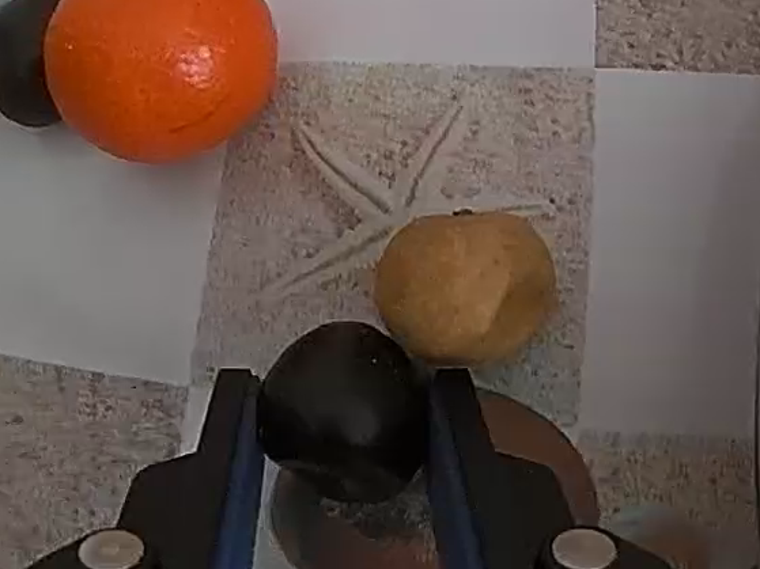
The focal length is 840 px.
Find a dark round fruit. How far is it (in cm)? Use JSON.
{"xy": [340, 414], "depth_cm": 11.1}
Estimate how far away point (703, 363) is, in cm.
12.1
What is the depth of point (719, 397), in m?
0.12
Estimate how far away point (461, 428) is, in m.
0.10
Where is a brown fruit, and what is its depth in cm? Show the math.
Location: (461, 287)
Edges: (374, 288), (555, 288)
Size in pixels = 555 - 374 = 181 px
True size: about 2.6 cm
Distance from the camera = focal length * true size / size in pixels = 840 * 2.6 / 181 = 12.1 cm
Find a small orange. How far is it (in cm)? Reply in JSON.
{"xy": [159, 53], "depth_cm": 12.8}
